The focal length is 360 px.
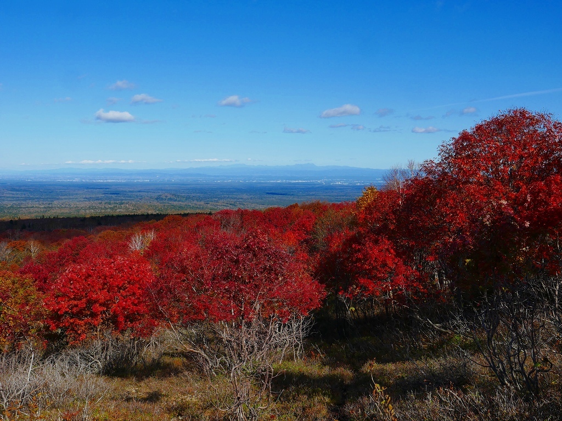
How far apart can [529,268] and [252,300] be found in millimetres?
7606

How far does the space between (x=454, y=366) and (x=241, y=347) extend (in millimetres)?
5935

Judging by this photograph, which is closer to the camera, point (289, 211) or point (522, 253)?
point (522, 253)

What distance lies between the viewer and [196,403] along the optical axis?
13.2m

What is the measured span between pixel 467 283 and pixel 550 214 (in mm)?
3661

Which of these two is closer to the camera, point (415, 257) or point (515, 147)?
point (515, 147)

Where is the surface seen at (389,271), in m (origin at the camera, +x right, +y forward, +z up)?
(6.57, 21.94, -3.71)

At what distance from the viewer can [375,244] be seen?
68.9 ft

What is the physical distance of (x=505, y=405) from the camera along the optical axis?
6863 mm

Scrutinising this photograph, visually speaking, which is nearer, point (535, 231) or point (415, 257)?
point (535, 231)

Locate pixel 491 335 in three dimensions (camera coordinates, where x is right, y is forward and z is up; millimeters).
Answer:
(3999, 6871, -2372)

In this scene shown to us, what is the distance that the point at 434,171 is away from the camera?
1953cm

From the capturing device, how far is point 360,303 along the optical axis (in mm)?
27969

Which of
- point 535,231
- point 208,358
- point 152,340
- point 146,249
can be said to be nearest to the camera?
point 208,358

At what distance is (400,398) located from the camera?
1072cm

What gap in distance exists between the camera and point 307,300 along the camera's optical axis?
65.4 ft

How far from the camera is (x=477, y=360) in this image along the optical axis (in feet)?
40.5

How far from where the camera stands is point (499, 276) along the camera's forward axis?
12312 millimetres

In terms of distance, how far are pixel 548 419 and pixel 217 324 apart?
10.0 meters

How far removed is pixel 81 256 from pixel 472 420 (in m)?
43.0

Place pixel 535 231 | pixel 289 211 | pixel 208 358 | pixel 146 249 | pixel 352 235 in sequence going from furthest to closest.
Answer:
pixel 289 211 > pixel 146 249 > pixel 352 235 > pixel 535 231 > pixel 208 358

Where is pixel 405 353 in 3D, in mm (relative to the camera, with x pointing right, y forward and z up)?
(5445, 15773, -6235)

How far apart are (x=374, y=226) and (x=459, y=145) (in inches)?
304
